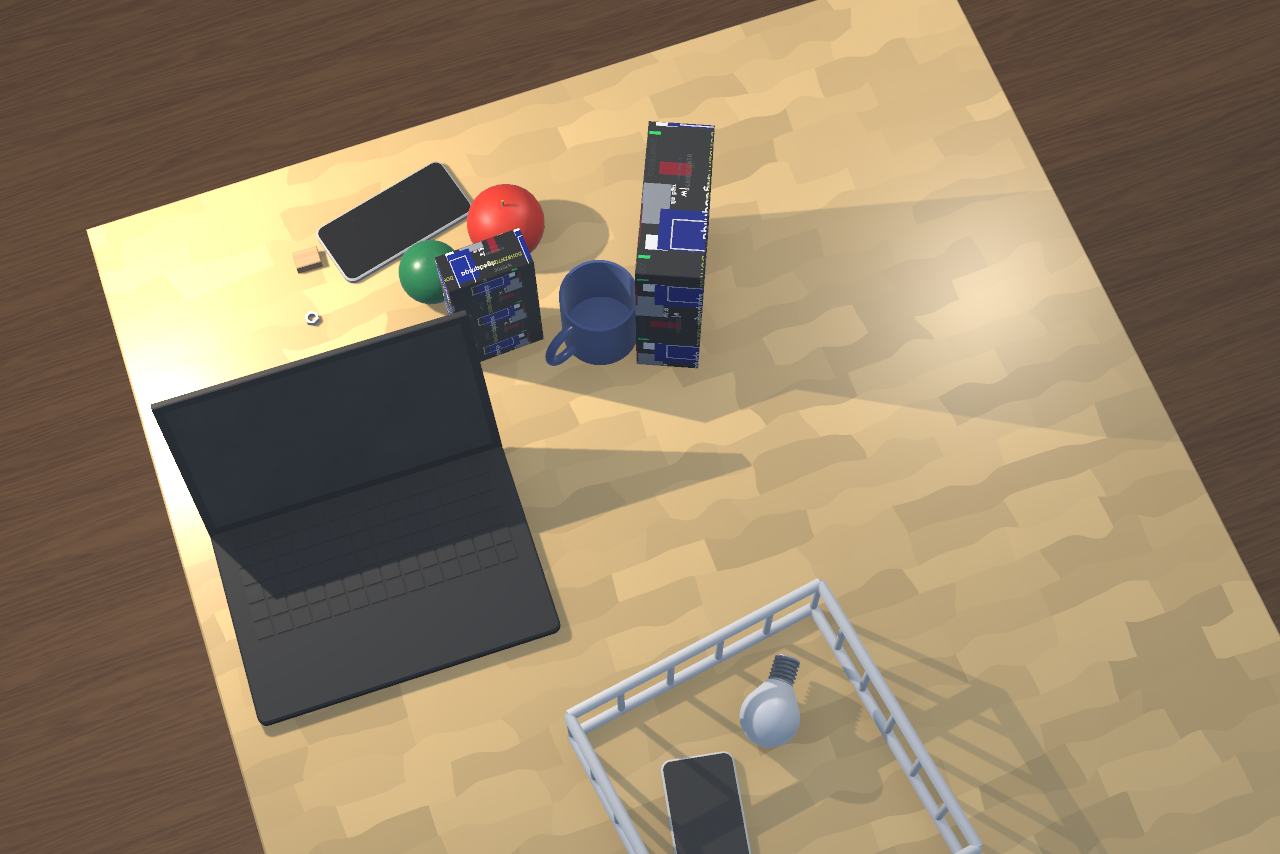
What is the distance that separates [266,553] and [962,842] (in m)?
0.73

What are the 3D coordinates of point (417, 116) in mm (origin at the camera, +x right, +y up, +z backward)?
(-354, 493, -2967)

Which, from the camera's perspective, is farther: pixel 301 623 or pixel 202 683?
pixel 202 683

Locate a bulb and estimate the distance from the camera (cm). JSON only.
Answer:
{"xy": [773, 706], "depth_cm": 173.7}

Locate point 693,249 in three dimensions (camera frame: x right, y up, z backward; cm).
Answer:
(5.0, 16.6, -174.4)

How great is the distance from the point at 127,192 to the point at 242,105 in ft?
0.75

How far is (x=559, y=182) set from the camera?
2.01 metres

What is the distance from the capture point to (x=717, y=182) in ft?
6.59

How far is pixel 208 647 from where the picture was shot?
182.0cm

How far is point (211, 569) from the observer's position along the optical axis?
1.85 m

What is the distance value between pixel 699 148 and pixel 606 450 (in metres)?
0.32

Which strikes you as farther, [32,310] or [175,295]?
[32,310]

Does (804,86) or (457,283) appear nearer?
(457,283)

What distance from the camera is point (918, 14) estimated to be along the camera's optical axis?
2.09 m

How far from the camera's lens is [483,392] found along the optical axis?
1.82m

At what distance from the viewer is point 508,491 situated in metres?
1.86

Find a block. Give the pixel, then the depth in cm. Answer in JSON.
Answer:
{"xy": [307, 259], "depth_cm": 196.2}

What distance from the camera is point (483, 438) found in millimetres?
1867

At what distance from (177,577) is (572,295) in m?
1.03
